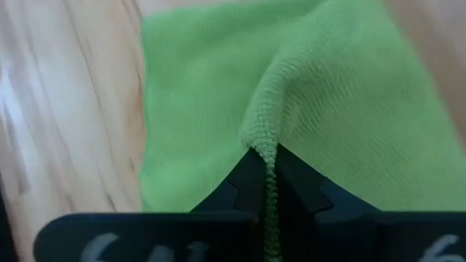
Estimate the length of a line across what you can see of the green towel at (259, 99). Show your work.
Physical size ≈ 18.1 cm
Endpoints: (145, 108), (433, 86)
Size in pixels = √((433 − 145)² + (108 − 86)²) = 289 px
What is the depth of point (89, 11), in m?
0.256
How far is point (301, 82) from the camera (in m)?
0.118
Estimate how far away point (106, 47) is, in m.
0.245
